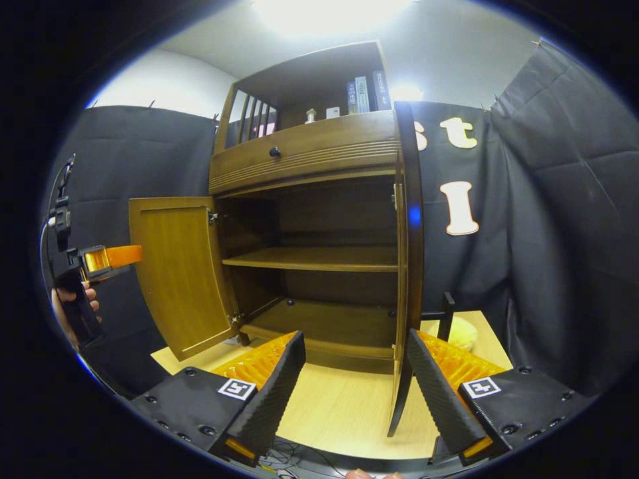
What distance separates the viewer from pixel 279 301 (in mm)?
846

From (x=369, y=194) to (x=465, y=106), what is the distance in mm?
1011

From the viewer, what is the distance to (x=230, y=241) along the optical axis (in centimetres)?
63.6

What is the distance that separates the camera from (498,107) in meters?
0.626

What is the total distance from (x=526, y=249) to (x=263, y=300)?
1.154m

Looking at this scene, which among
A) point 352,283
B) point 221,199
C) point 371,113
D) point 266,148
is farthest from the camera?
point 352,283

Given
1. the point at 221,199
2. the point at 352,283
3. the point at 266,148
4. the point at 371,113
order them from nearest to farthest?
the point at 371,113, the point at 266,148, the point at 221,199, the point at 352,283

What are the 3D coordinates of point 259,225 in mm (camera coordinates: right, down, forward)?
(-220, -59, 761)

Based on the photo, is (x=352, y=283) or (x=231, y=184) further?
(x=352, y=283)

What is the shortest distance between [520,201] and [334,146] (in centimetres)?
93.0

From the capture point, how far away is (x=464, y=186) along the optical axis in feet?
2.832

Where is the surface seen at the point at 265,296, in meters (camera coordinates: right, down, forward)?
(-0.212, 0.243, 0.778)

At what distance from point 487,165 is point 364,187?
2.504 ft

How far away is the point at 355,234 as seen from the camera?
750mm

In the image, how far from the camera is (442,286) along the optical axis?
914mm

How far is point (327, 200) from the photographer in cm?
77.7

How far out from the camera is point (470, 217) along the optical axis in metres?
0.850

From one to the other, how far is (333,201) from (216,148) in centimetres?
46.3

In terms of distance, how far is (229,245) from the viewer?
632mm

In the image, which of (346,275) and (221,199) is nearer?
(221,199)

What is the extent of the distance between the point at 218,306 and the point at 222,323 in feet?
0.219

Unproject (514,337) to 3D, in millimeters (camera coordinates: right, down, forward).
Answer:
(961, 579, 627)

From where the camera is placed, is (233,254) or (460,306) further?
(460,306)
